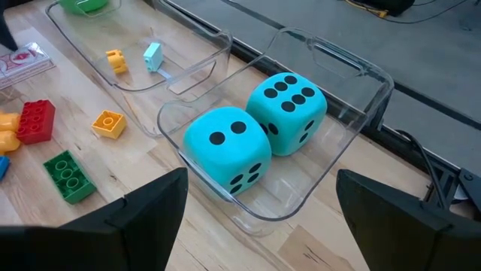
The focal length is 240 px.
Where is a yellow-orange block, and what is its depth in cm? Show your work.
Pixel: (109, 125)
Endpoints: (99, 115), (121, 132)
Apparent span = sqrt((121 - 99)^2 + (132 - 115)^2) = 28 px
Real span: about 4.0 cm
Depth = focal length * real span / apparent span = 240 * 4.0 / 28 = 34.3 cm
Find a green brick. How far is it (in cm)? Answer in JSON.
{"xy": [76, 187], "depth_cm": 29.1}
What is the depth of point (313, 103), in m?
0.299
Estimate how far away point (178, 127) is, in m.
0.374
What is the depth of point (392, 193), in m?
0.080
